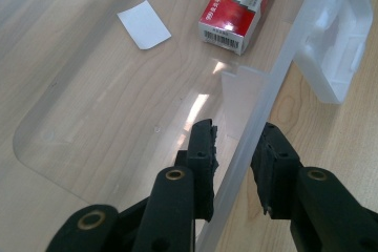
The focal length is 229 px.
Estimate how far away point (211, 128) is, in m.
0.094
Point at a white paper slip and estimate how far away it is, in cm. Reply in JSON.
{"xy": [144, 24], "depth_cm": 21.7}
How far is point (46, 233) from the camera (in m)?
0.161
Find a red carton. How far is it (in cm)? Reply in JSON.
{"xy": [231, 24], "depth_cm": 18.6}
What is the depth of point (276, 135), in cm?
8.7
